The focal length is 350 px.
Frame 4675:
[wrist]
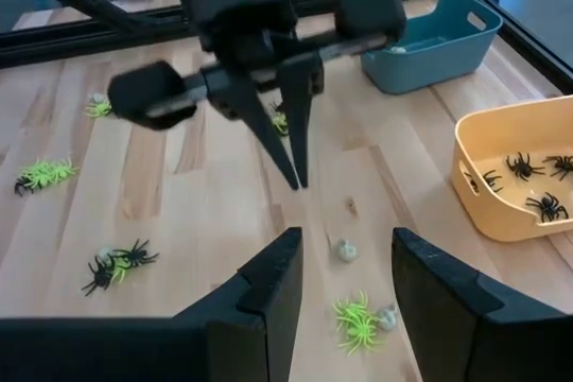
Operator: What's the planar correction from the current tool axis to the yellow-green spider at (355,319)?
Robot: Adjust 1.3cm right and 11.8cm down.
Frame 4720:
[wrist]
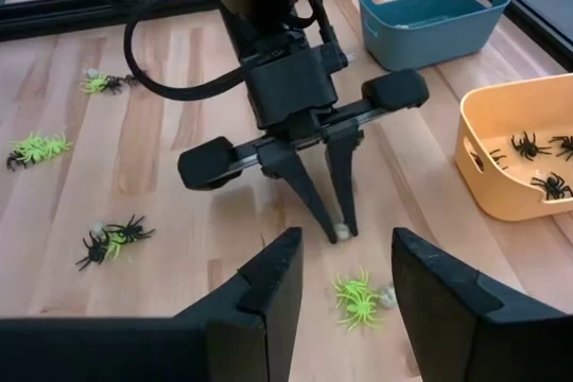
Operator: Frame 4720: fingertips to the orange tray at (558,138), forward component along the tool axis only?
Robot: 21.4cm from the fingertips.
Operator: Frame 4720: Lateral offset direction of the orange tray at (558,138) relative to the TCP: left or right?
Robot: That's right.
